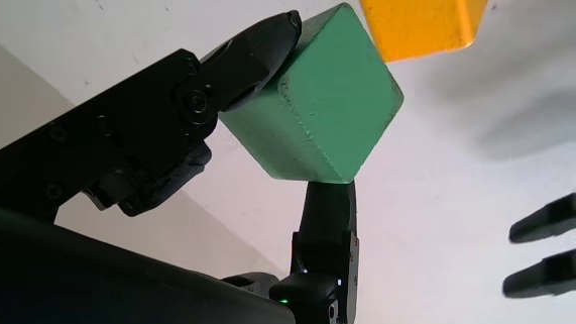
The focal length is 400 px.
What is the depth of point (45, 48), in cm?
54.7
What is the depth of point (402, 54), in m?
0.202
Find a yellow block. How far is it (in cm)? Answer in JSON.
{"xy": [422, 8], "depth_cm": 18.2}
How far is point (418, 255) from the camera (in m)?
0.507
